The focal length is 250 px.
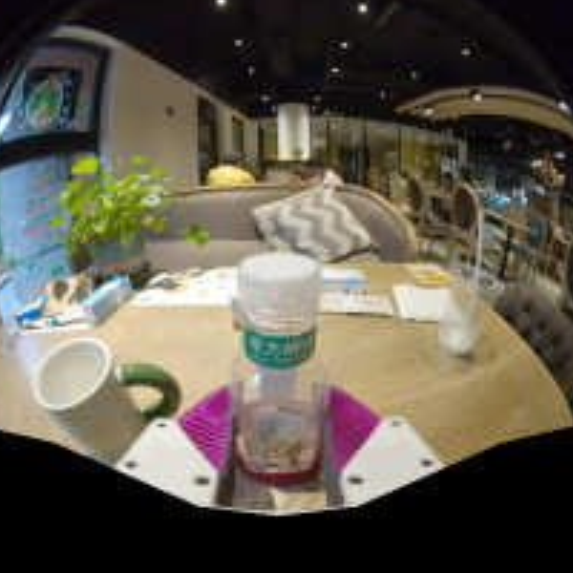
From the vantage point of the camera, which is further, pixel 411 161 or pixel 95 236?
pixel 411 161

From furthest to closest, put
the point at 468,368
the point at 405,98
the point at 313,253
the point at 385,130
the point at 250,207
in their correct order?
the point at 385,130 → the point at 405,98 → the point at 250,207 → the point at 313,253 → the point at 468,368

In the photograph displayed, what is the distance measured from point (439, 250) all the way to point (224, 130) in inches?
166.67

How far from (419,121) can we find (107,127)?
630.5 cm

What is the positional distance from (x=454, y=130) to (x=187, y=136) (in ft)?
20.01

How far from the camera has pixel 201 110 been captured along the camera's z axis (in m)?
2.88

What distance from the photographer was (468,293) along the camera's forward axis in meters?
0.24

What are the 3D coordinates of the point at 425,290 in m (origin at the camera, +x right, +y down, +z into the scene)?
(0.271, 0.008, 0.435)

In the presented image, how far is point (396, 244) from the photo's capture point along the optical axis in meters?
1.05

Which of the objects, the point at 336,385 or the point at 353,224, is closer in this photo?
the point at 336,385

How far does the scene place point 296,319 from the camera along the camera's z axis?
96mm

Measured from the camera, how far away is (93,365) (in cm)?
16.1

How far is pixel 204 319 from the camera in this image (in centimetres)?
36.3

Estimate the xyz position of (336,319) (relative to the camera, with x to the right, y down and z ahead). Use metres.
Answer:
(0.074, 0.048, 0.363)

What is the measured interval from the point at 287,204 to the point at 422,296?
3.225ft

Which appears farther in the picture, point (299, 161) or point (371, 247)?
point (299, 161)

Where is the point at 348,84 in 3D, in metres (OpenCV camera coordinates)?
(1.246, -3.949, 3.555)

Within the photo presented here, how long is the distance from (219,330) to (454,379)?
0.32m

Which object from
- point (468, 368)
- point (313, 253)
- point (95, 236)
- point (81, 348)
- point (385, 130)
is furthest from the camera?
point (385, 130)

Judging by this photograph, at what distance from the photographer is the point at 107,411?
124 mm

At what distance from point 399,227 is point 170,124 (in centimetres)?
257.0

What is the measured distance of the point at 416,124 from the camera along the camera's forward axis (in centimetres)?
448.2

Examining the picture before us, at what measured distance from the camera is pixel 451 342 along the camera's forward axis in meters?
0.28
